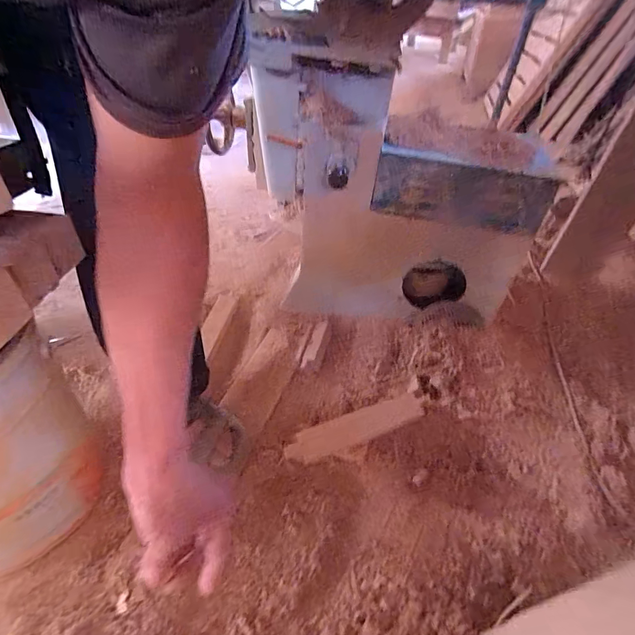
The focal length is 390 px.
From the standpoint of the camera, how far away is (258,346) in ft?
3.167

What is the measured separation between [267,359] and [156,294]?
620 millimetres

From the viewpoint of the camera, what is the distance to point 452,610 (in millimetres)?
553

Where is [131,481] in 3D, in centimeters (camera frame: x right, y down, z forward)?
(-16.5, 14.5, 34.1)

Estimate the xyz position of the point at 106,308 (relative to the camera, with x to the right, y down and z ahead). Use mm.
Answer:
(-179, -8, 327)

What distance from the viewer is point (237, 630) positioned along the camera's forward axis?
1.826ft

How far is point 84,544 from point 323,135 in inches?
32.33

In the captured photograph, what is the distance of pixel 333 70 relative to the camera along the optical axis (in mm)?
703

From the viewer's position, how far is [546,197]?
0.776 m

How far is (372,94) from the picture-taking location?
2.396 feet

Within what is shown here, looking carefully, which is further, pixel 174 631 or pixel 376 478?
pixel 376 478

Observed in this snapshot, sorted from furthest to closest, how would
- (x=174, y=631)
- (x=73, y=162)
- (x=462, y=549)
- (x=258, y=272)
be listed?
(x=258, y=272) > (x=462, y=549) > (x=174, y=631) > (x=73, y=162)

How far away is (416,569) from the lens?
24.65 inches

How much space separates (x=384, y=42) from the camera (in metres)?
0.638

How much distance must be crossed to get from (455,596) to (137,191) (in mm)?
682

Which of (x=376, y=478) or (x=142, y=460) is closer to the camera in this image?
(x=142, y=460)

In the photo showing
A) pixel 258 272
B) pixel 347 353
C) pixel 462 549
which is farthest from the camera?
pixel 258 272

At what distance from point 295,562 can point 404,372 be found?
43.2 centimetres

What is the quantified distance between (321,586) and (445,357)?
20.16 inches

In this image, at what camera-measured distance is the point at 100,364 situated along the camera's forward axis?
0.901 m

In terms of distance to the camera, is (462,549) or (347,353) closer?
(462,549)

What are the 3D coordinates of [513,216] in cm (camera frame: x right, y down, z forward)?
(41.3, -21.1, 81.0)

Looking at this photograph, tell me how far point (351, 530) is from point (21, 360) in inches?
22.76
